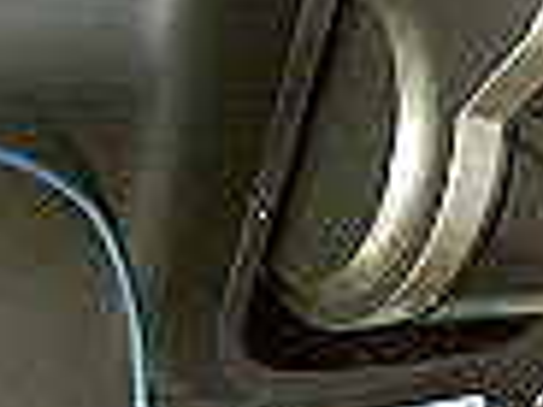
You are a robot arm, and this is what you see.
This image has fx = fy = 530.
### Compute the depth difference, the spot at (286, 156) minus the spot at (439, 109). Measure in mm.
That's about 42mm.

### How far back from the lens is the spot at (540, 262) in mm?
It's roughly 156mm from the lens.

### From the camera, how far is the spot at (321, 168) in mm?
Approximately 168mm.

### Need depth of the spot at (368, 185) from the camera. Measure in mm.
Looks like 146mm.

### Of the spot at (292, 162) and the spot at (445, 286), which lies nearer to the camera?
I'd say the spot at (445, 286).

### The spot at (445, 286) to the spot at (286, 156), how far in mm?
Estimated: 65mm.

